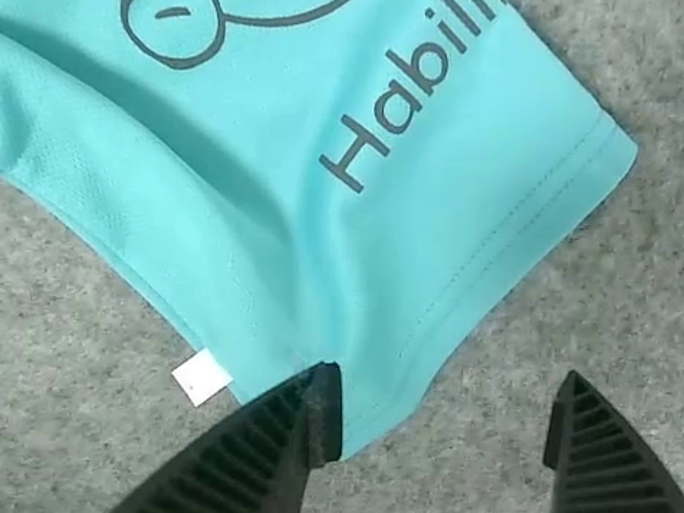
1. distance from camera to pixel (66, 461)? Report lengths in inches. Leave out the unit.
9.1
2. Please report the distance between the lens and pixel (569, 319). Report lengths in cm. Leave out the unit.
22.9
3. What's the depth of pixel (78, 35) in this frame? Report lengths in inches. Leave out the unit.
7.8
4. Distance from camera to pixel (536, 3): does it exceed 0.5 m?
No
